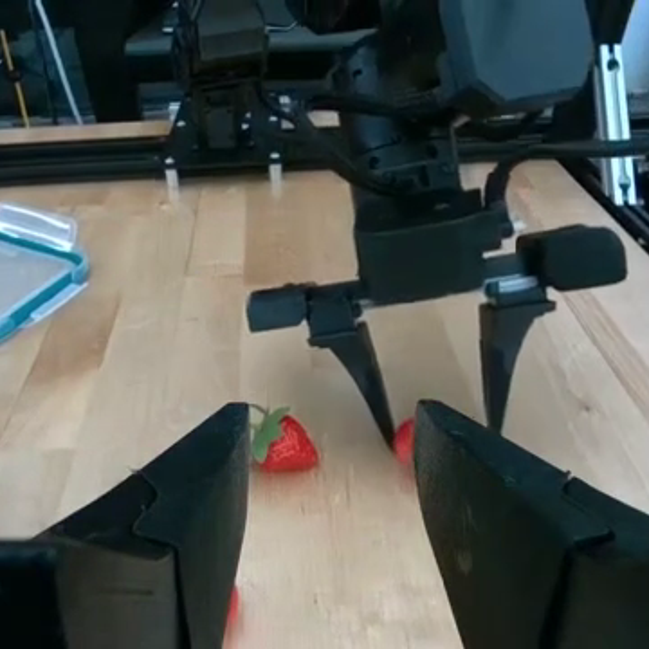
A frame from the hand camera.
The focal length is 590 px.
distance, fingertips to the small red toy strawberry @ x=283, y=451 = 20.1 centimetres
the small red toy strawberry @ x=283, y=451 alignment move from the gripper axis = left by 0.7 centimetres, then down by 10.8 centimetres
